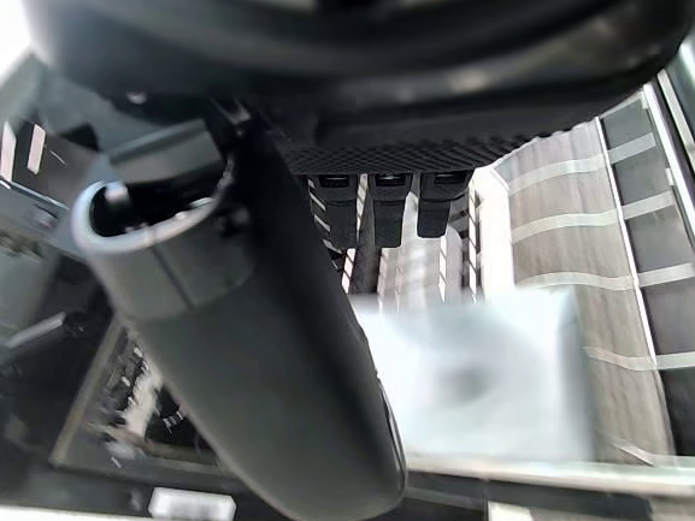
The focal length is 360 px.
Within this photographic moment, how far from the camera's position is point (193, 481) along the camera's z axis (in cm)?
28.0

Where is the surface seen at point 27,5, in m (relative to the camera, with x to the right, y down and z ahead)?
(-0.037, -0.030, 0.043)

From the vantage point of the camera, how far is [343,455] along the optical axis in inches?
2.75

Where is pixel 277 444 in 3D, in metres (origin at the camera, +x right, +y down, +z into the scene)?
(-0.012, 0.032, 0.062)

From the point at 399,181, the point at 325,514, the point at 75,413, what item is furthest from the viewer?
the point at 75,413

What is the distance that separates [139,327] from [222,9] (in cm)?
4.0

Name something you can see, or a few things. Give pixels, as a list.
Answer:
- cup [477, 385]

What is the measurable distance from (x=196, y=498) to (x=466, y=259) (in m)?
0.541

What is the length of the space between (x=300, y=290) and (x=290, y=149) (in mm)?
31

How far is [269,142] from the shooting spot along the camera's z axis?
0.058 m

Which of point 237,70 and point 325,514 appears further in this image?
point 325,514

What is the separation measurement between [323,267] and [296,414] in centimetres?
2.5

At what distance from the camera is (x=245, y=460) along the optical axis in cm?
6.3

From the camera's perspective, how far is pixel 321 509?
75 mm

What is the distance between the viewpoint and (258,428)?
0.195ft

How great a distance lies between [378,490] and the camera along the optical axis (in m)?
0.081

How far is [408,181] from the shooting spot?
134mm

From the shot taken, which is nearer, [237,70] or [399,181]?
[237,70]
